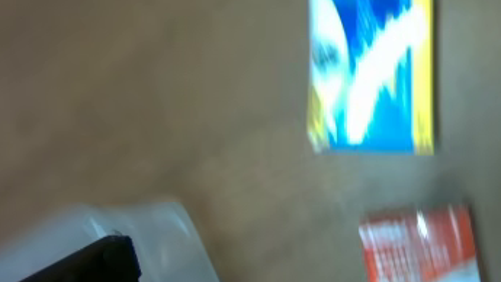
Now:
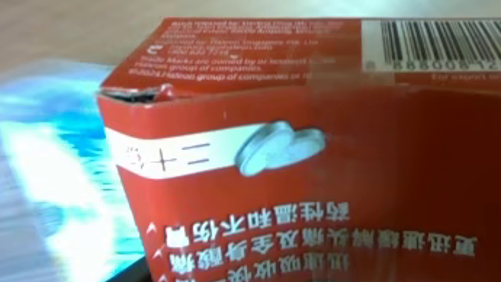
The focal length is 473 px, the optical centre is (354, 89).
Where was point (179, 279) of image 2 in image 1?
moved
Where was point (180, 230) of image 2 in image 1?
moved
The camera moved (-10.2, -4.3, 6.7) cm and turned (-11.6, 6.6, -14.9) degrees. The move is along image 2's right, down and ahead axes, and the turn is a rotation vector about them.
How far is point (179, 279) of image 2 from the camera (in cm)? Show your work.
Same point in image 1: it moved, so can't triangulate
Depth ≈ 7.0 cm
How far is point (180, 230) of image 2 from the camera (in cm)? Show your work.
Same point in image 1: it moved, so can't triangulate
Depth ≈ 6.7 cm
